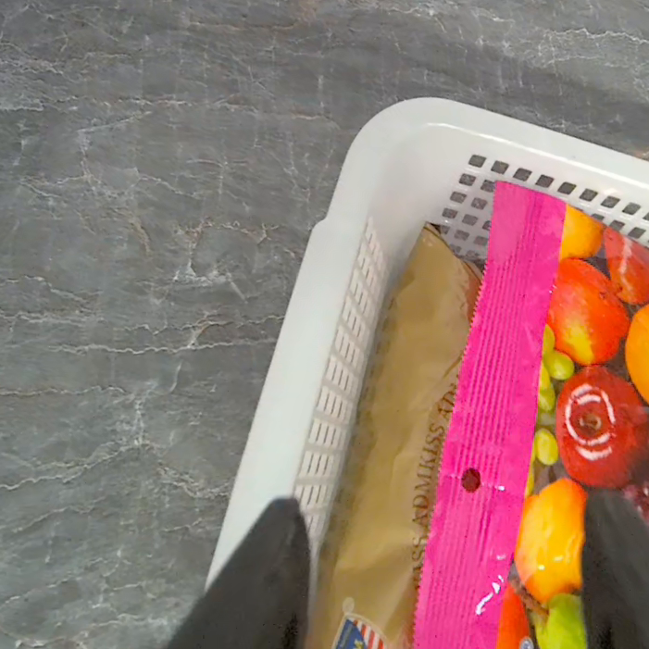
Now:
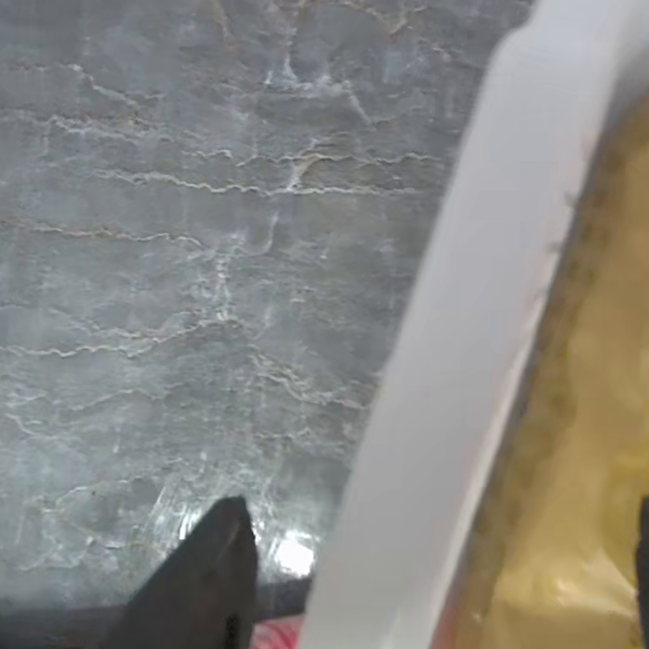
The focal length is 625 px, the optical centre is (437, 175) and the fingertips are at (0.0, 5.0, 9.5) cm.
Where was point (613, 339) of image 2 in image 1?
[393, 399]
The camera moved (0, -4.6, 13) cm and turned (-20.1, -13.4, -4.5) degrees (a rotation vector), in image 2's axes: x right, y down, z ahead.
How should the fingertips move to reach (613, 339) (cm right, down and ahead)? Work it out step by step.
In image 1: (393, 399)
Lens distortion: small, but non-square pixels can throw off triangulation
Depth: about 15.1 cm
Right of the camera: about 4.3 cm
Down from the camera: about 3.7 cm
Offset = (right, down, depth) - fingertips = (4.3, 3.7, 15.1) - (0.0, 5.0, 9.5) = (4.3, -1.3, 5.6) cm
Would the fingertips close on that exact spot? no
